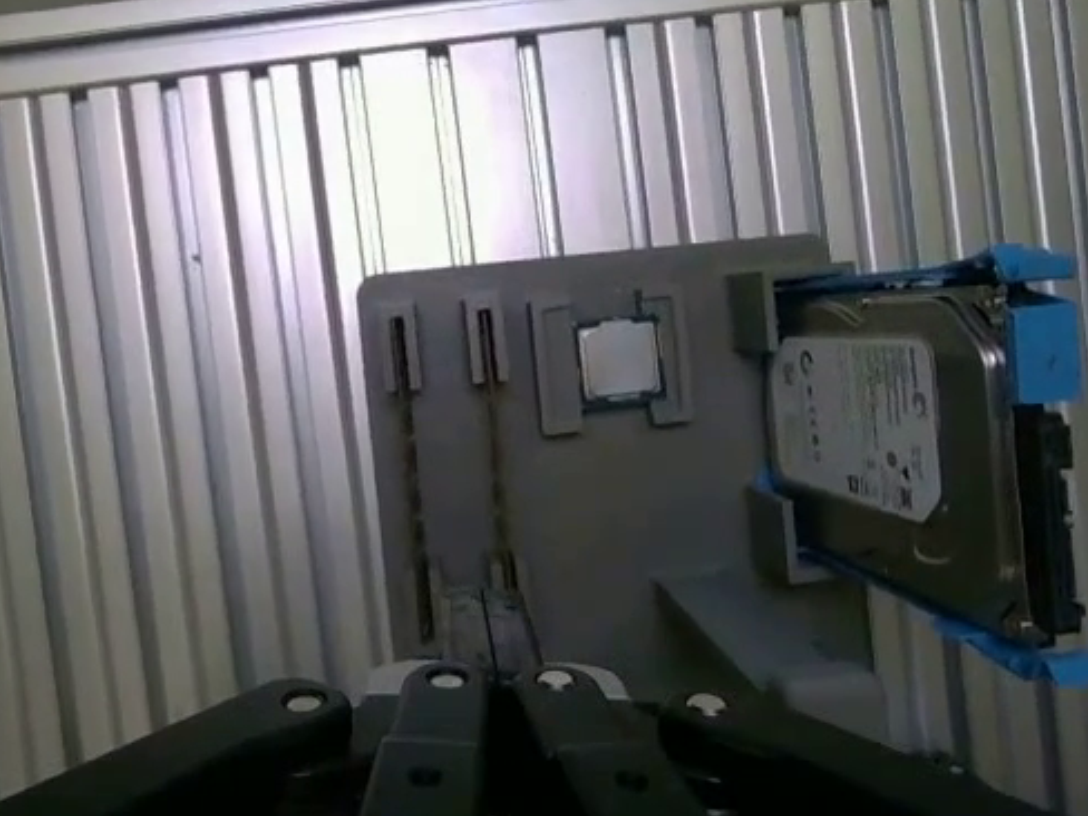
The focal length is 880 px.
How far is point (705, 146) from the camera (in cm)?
38.7
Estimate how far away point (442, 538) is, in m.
0.38
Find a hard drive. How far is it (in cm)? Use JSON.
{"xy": [919, 438], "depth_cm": 27.3}
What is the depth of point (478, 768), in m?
0.09
